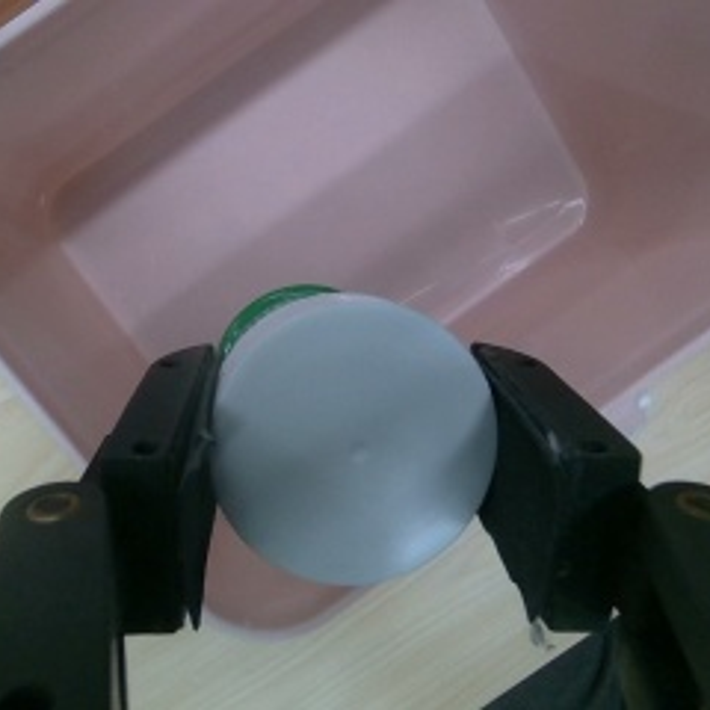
Q: Determine the physical width of the small bottle. (Unit: cm) Just the number.
A: 4.0
